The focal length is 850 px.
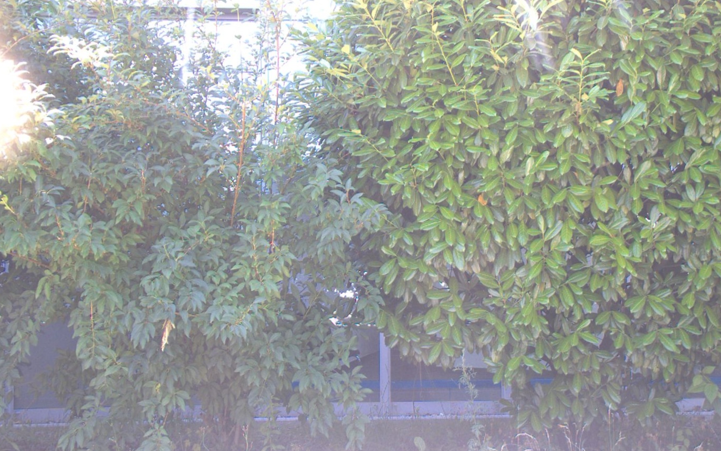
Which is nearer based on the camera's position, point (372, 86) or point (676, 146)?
point (676, 146)

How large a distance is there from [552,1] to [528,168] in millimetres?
764

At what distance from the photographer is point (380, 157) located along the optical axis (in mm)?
4436

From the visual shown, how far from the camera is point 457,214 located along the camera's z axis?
13.9 feet

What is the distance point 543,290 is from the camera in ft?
13.9

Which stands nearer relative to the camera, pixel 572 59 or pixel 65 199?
pixel 65 199

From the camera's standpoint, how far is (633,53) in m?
4.08

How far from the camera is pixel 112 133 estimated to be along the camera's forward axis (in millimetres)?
4382

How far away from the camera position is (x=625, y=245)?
4.10 m

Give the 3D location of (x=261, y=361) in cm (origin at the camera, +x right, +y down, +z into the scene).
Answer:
(-47, 62, 407)

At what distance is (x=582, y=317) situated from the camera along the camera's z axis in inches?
175

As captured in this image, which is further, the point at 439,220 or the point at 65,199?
the point at 439,220

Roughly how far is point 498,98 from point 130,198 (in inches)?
70.0

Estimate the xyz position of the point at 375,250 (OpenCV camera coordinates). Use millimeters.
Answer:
(88, 137, 4802)

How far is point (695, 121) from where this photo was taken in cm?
416

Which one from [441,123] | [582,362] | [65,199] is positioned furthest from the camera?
[582,362]

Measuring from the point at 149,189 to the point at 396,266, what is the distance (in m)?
1.26

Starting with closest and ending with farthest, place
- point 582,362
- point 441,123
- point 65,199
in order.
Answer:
point 65,199
point 441,123
point 582,362

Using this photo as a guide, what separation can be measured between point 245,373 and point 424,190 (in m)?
1.41

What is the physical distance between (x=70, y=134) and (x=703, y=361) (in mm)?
3561

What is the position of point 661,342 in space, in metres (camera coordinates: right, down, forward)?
(1.57, 0.59, 4.36)

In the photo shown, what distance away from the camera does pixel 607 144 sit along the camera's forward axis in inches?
159

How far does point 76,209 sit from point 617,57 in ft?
8.57
